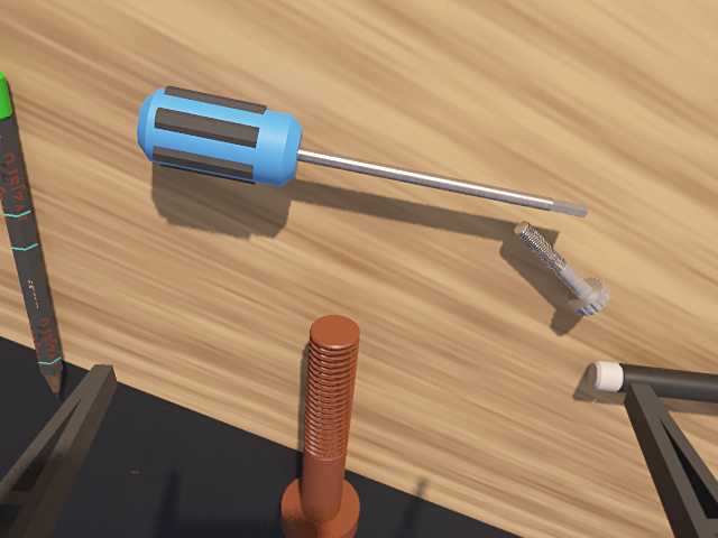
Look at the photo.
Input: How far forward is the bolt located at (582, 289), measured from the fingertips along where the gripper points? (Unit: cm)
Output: 7.3 centimeters along the approach axis.
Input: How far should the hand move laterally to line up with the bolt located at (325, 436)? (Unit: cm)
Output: About 1.5 centimeters left.
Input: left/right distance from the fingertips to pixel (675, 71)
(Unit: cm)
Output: Looks like 7.5 centimeters right.
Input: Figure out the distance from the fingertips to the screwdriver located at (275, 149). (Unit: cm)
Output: The fingertips are 7.0 centimeters from the screwdriver located at (275, 149).
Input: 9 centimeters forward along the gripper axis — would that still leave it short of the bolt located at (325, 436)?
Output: no
